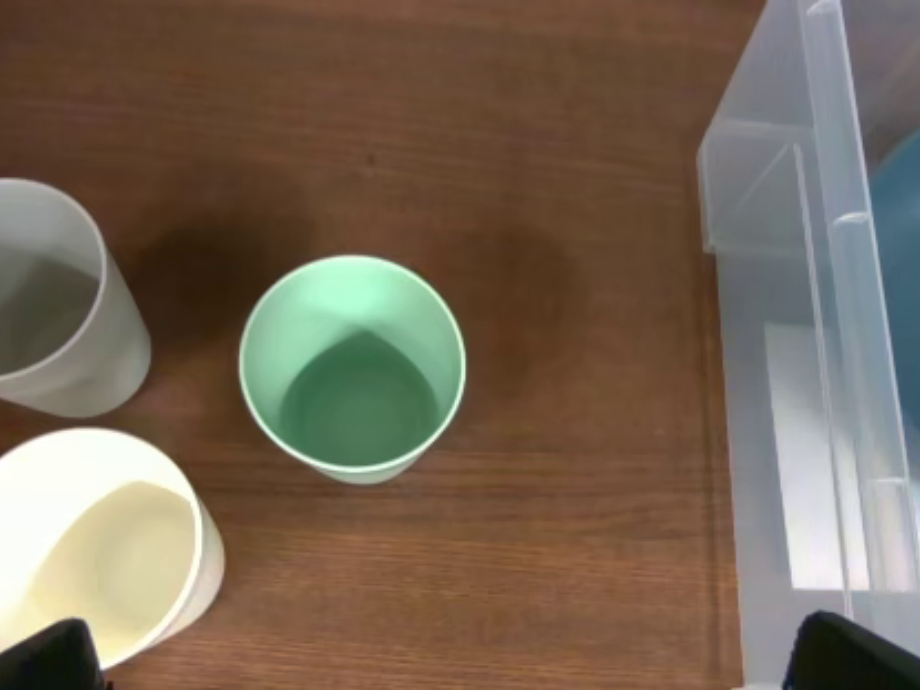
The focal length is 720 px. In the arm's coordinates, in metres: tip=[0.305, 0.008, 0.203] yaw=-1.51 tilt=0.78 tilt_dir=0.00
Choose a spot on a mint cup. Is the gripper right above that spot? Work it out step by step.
Mint cup: pixel (351, 342)
Where the gripper would land: (419, 646)
Error right in the picture ≈ -0.032 m
Error up in the picture ≈ 0.125 m
Picture right, in the arm's axes = (cos(yaw), sin(yaw)) = (cos(-1.51), sin(-1.51)) = (0.061, -0.998)
Picture up, in the arm's axes = (-sin(yaw), cos(yaw)) = (0.998, 0.061)
Move = error right · picture right + error up · picture up = -0.032 · (0.061, -0.998) + 0.125 · (0.998, 0.061) = (0.123, 0.040) m
New position = tip + move = (0.305, 0.008) + (0.123, 0.040) = (0.428, 0.048) m
Distance to move = √(0.123² + 0.040²) = 0.129 m
Lined up (within 0.02 m)? 0.129 ≥ 0.02, so no
